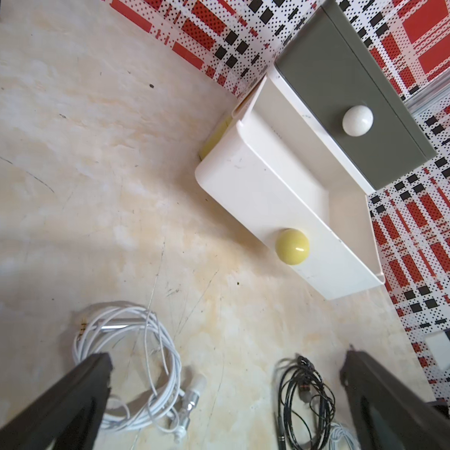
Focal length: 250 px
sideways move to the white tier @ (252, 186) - 21 mm to the right.
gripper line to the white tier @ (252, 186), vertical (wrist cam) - 20 mm up.
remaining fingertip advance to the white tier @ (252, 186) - 131 mm.
